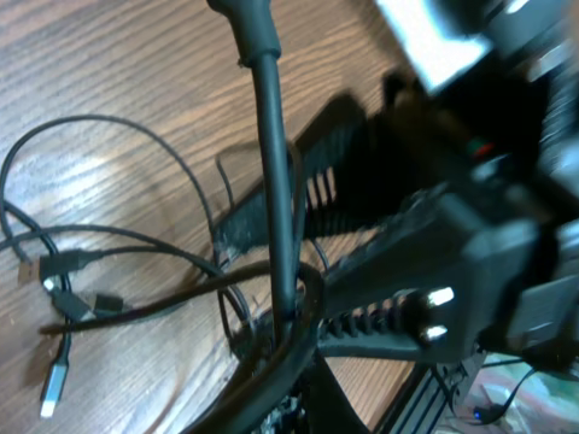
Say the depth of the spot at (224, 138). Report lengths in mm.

Roughly 344 millimetres

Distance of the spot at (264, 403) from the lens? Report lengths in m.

Roughly 0.063 metres

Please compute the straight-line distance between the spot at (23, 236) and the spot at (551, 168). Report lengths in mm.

Roughly 286 millimetres

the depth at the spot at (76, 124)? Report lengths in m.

Roughly 0.278 metres

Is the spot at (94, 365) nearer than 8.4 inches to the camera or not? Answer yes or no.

No

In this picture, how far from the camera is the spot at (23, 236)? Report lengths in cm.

Roughly 25.3 centimetres

